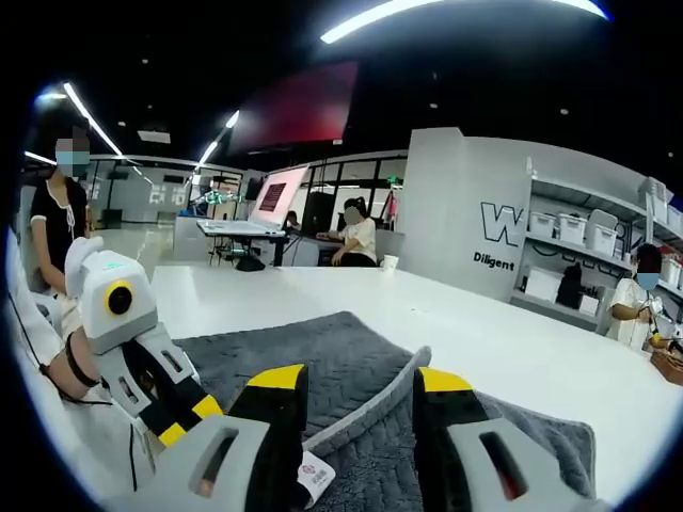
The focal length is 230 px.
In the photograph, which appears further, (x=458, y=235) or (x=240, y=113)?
(x=458, y=235)

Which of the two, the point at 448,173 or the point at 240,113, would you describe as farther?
the point at 448,173

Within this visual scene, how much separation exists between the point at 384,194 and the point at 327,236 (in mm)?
1818

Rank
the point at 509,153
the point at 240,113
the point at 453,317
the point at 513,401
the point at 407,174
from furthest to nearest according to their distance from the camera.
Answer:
the point at 407,174 → the point at 509,153 → the point at 240,113 → the point at 453,317 → the point at 513,401

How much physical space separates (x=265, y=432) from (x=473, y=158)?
10.261ft

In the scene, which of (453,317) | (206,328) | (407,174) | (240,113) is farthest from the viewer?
(407,174)

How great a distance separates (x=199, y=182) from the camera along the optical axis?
442.3 centimetres

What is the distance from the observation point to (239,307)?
380mm

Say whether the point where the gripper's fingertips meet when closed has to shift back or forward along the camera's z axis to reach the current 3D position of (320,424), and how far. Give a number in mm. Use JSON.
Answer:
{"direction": "forward", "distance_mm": 38}

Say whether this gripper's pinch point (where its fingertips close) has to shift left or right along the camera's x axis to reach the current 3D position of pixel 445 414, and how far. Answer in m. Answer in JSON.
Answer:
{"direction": "right", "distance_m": 0.021}

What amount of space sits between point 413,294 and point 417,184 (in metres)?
2.440

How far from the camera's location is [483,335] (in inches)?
18.07

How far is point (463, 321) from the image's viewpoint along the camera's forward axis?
0.546m

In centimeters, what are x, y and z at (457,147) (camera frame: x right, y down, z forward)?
(131.9, -153.2, 238.9)

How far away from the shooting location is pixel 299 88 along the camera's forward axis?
608 mm

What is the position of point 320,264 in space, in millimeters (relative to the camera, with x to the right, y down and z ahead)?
(-351, -30, 2332)

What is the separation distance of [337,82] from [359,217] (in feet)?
5.898

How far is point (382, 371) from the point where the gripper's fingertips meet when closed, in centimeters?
15.9

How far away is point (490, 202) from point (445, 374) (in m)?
2.831

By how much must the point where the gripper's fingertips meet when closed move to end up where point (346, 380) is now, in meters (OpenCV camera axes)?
(-0.021, 0.075, 0.108)

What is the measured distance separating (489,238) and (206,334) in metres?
2.777

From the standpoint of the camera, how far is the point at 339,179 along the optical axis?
462.3cm

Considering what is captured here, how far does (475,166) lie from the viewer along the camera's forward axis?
92.61 inches

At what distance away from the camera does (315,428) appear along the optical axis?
0.523 ft

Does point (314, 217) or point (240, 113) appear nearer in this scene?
point (240, 113)

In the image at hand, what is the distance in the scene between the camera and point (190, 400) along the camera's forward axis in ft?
0.352

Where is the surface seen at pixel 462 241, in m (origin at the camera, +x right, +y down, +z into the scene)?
(1.326, -0.311, 2.536)
